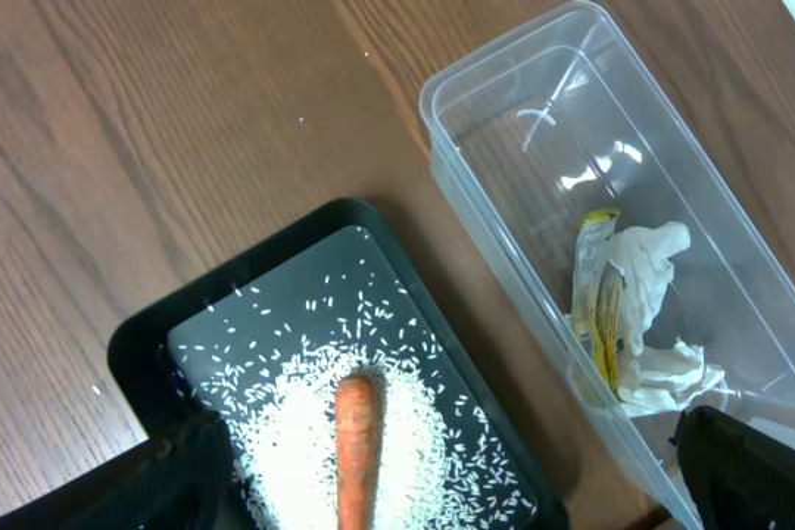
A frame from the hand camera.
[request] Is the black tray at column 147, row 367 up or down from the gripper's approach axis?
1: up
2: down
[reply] 2
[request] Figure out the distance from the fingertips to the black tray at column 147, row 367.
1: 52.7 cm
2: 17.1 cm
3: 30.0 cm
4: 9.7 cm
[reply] 3
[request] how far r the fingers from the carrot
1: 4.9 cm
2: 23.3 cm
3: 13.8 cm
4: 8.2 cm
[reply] 2
